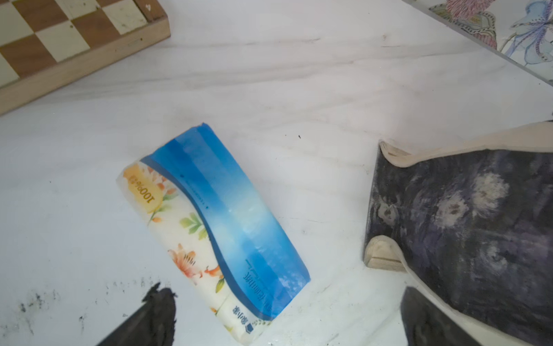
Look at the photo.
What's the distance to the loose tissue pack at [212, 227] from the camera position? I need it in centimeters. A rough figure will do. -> The camera is 16 centimeters from the loose tissue pack at [212, 227].
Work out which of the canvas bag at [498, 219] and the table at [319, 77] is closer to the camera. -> The canvas bag, it seems.
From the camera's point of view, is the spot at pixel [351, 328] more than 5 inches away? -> yes
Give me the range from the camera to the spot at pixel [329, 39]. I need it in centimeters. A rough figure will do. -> It's about 31 centimeters away.
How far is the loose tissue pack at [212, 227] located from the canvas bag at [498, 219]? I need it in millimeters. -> ~221 millimeters
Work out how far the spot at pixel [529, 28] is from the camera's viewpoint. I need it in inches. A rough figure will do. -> I'd estimate 17 inches.
